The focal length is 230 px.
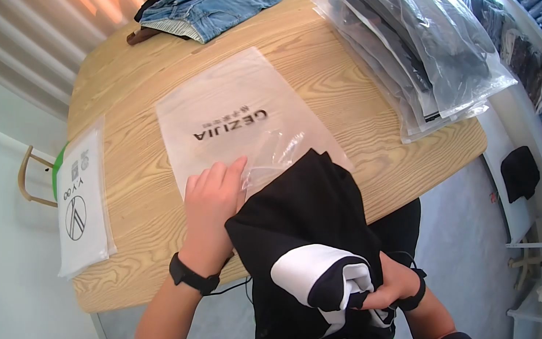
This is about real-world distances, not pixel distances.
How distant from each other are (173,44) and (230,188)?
1.984ft

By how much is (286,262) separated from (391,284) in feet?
0.554

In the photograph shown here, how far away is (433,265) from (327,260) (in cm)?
117.1

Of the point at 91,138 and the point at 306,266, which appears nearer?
the point at 306,266

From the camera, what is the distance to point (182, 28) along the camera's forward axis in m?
0.589

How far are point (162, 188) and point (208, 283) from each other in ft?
0.835

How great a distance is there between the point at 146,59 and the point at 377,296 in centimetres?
83.9

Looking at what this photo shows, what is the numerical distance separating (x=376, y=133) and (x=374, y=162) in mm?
61

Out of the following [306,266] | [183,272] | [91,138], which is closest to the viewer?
[306,266]

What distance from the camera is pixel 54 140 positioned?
1043 millimetres

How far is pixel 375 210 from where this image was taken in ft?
1.179

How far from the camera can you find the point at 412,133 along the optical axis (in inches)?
14.18

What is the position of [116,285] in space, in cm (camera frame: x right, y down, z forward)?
(-35.8, 26.3, 37.7)

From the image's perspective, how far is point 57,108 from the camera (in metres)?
1.014

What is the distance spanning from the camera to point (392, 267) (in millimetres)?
236

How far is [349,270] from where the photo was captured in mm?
160

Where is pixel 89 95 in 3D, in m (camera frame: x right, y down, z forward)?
(-0.676, -0.298, 0.611)

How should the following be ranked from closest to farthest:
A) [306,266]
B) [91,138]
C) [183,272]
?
[306,266] < [183,272] < [91,138]

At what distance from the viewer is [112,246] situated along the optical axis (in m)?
0.404

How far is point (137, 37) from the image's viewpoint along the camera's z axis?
622mm

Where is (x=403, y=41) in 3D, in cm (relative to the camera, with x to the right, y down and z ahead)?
(24.2, -23.8, 30.8)

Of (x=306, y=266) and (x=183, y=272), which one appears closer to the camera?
(x=306, y=266)
